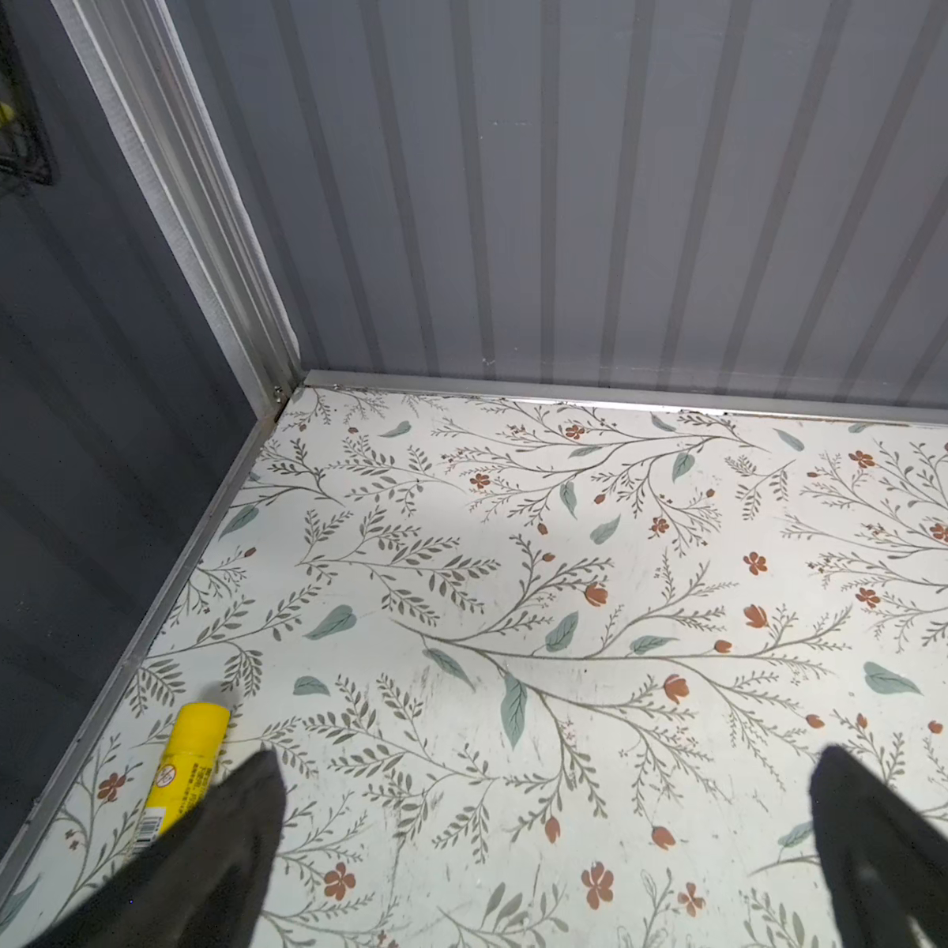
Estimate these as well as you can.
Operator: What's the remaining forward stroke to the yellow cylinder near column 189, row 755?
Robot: 12.6 centimeters
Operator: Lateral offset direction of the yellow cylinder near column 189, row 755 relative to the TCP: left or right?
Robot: left
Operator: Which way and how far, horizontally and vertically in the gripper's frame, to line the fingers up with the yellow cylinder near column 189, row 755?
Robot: left by 18.3 centimeters, down by 15.9 centimeters
